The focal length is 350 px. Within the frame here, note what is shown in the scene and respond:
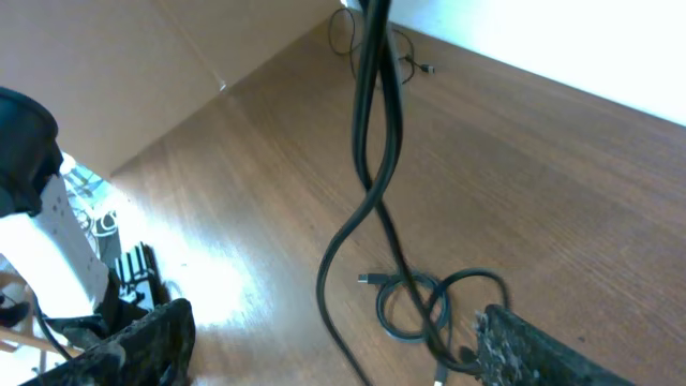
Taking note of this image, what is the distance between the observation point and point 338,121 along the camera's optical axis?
706 mm

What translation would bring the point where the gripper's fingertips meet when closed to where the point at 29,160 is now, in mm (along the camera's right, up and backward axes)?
(-254, 62, -187)

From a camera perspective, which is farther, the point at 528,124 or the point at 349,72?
the point at 349,72

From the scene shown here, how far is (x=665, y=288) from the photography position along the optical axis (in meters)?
0.357

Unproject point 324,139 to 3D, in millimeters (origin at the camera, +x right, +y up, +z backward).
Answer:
(-31, 104, -688)

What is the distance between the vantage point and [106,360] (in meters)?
0.061

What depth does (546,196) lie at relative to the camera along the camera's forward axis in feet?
1.504

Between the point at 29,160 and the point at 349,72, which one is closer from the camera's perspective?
the point at 29,160

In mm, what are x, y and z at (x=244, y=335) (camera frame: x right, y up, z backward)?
(-137, -205, -501)

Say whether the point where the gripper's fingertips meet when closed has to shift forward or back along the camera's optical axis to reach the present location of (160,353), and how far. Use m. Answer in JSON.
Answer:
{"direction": "back", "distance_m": 0.018}

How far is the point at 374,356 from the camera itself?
0.421 metres

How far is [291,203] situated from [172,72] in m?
0.520

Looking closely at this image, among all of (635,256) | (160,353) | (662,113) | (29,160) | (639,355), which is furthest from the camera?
(662,113)

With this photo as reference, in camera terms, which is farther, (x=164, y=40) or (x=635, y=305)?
(x=164, y=40)

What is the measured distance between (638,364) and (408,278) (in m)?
0.237

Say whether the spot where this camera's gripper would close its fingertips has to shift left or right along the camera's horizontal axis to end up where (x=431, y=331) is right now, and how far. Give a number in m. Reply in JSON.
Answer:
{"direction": "right", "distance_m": 0.109}

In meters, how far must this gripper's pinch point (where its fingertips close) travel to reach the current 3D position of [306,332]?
0.408

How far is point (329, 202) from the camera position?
1.934 feet

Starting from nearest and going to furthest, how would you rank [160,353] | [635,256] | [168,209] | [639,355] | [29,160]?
[160,353], [29,160], [639,355], [635,256], [168,209]

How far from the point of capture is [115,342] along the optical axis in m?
0.067

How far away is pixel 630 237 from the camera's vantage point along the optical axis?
39.4cm

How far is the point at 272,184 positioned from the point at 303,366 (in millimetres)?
334

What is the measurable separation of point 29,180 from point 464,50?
2.315ft

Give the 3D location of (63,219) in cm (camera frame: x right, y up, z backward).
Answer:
(-27.4, -2.6, -34.2)

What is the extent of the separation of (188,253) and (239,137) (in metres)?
0.292

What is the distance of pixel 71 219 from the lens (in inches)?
14.00

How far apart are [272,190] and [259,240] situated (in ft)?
0.351
